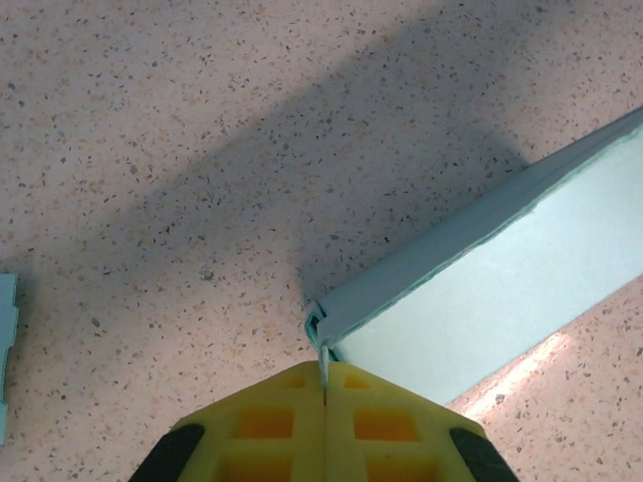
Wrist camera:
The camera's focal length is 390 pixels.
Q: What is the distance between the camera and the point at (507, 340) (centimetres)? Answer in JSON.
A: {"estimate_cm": 10.9}
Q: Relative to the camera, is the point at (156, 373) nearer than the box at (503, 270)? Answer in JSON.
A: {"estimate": false}
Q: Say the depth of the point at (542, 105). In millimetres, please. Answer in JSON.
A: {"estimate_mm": 232}
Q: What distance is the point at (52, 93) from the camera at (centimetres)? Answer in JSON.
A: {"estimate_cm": 21.9}
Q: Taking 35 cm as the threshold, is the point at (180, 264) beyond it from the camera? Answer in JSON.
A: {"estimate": false}
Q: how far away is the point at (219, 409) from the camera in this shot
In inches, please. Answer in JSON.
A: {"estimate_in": 2.7}
